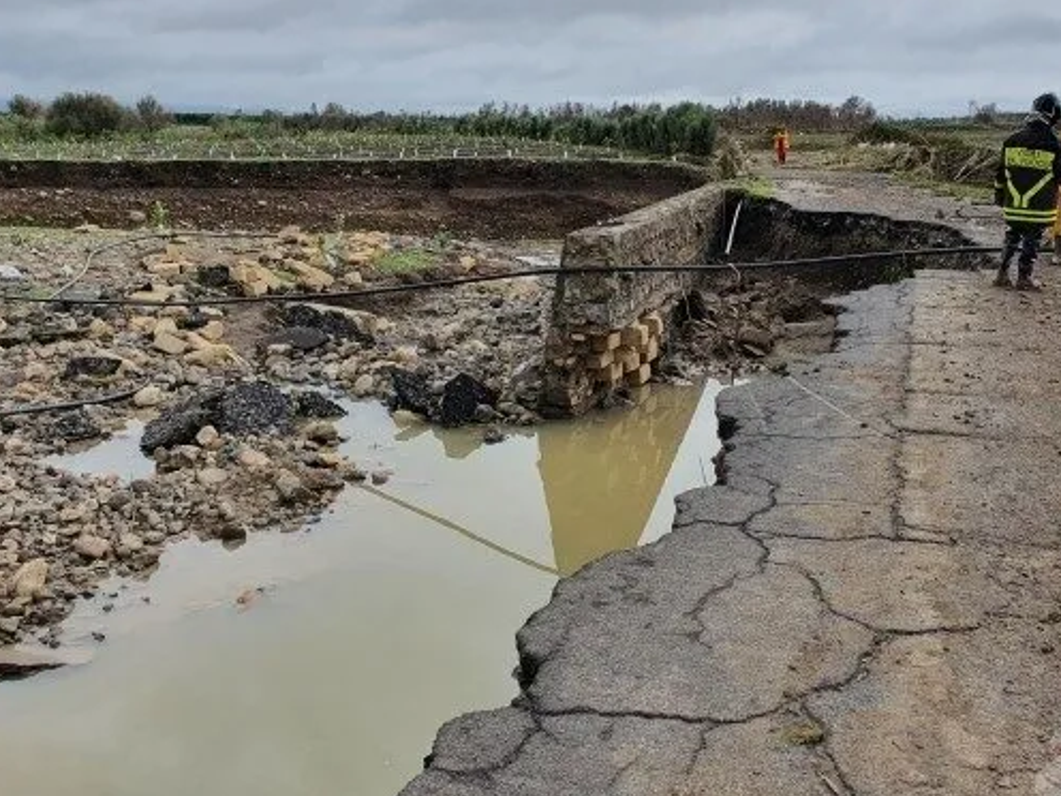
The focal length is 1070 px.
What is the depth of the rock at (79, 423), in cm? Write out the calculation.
Edges: (51, 433), (99, 424)
Physical span ~ 31.1 cm
Apparent span = sqrt((99 - 51)**2 + (433 - 424)**2) = 49 px
Depth = focal length * physical span / apparent span = 1070 * 31.1 / 49 = 679.1 cm
